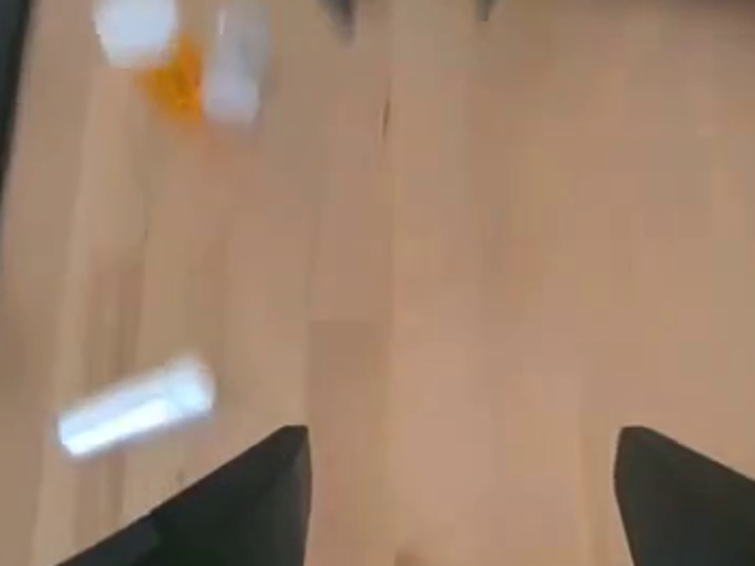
Prompt: Tell me how wide the tube at x=137, y=411 is. Report lengths in cm. Tell me briefly.
Response: From the image, the width of the tube at x=137, y=411 is estimated at 3.1 cm.

Prompt: The bottle at x=182, y=52 is how far from the camera? Report lengths in cm. Tell me briefly.
Response: In this image, the depth of the bottle at x=182, y=52 is roughly 36.4 cm.

Prompt: Whats the length of the tube at x=137, y=411
Report lengths in cm. Tell me briefly.
Response: The longest measurement of the tube at x=137, y=411 is around 8.1 cm.

